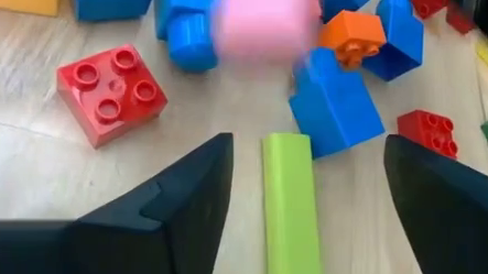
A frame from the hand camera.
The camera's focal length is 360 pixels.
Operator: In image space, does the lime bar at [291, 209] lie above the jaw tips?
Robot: no
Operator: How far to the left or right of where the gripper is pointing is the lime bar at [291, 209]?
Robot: 4 mm to the left
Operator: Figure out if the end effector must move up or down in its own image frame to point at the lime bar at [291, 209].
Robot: down
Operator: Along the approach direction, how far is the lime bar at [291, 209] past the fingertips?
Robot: 44 mm
